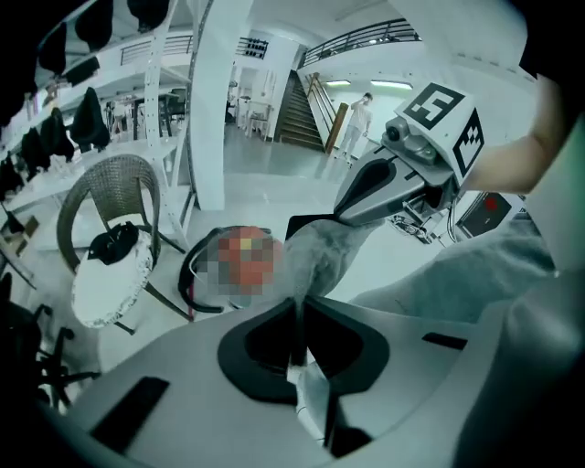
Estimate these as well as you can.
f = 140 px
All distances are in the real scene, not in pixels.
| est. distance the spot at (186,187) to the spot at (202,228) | 0.42 m |
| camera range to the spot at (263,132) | 2.57 m |
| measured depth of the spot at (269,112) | 2.26 m |
